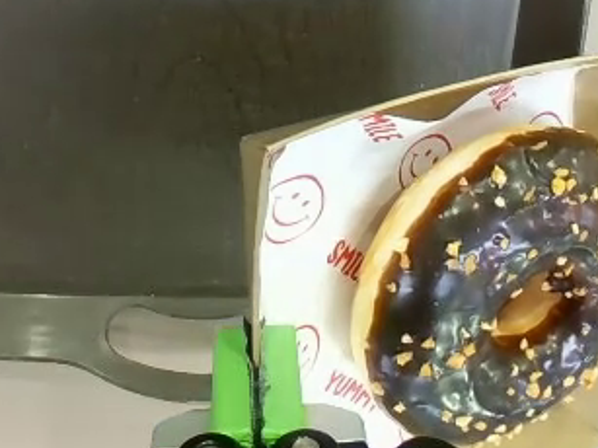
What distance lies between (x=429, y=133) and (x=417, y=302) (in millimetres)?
38

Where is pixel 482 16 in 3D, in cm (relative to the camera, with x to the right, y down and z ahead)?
(7.6, -8.3, 27.3)

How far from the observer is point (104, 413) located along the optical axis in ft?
1.078

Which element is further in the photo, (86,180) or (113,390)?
(113,390)

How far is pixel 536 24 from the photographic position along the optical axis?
27.4cm

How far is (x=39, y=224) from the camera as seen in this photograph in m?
0.280

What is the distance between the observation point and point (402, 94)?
0.282 meters

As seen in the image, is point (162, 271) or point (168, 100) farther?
point (162, 271)

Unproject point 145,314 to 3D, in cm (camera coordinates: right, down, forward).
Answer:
(-6.7, 4.0, 30.3)

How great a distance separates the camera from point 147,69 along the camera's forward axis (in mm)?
259

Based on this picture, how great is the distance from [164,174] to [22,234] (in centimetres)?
6.7

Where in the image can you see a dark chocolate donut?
(503, 281)

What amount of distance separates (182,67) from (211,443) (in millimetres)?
181

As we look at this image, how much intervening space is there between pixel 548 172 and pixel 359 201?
46mm

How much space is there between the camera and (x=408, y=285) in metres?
0.153

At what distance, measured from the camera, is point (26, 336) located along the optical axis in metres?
0.283

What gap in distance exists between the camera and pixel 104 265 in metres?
0.293

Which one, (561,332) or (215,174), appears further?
(215,174)
